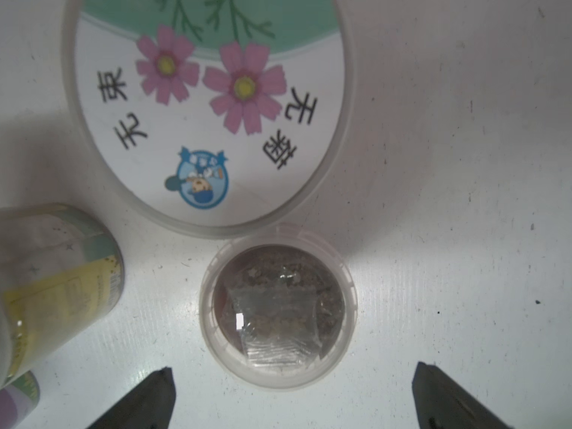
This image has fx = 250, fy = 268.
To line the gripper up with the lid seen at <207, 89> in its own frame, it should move 0.8 in to the left and 3.6 in up.
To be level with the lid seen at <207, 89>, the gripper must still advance 0.6 in.
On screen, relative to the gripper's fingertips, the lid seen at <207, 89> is higher.
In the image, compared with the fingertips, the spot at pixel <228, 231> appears higher.
